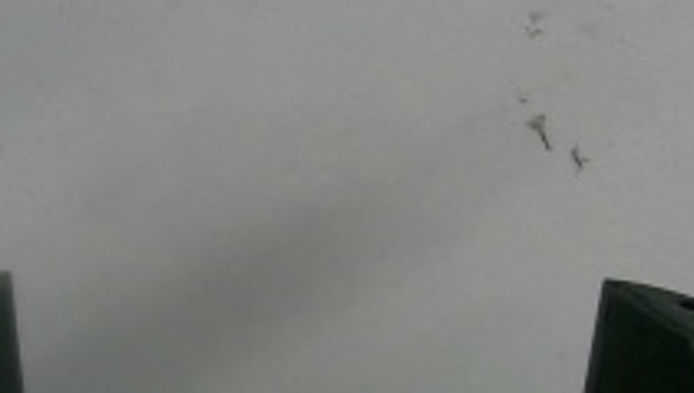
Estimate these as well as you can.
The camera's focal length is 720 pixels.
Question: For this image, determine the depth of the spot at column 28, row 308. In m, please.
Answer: 0.138 m.

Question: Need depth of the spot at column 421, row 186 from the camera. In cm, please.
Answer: 15.1 cm.

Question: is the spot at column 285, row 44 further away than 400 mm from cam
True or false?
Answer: False.

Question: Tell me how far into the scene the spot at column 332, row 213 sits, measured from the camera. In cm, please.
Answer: 14.8 cm.

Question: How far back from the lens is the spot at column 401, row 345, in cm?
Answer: 15.4 cm.

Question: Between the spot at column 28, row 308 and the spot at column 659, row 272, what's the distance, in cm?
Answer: 13.3 cm.

